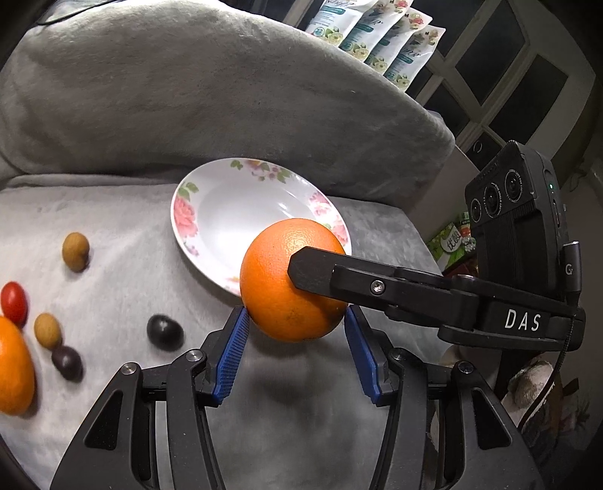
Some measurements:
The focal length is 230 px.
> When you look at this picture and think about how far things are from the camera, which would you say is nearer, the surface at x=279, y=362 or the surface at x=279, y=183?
surface at x=279, y=362
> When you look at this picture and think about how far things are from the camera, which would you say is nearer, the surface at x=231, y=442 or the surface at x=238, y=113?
surface at x=231, y=442
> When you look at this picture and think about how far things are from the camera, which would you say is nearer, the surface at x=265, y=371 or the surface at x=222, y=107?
surface at x=265, y=371
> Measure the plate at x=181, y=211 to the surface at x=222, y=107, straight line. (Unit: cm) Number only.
10.5
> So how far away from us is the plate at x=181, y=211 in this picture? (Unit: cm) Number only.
17.8
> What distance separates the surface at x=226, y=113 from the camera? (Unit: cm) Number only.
18.7
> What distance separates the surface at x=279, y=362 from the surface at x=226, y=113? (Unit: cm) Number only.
22.6
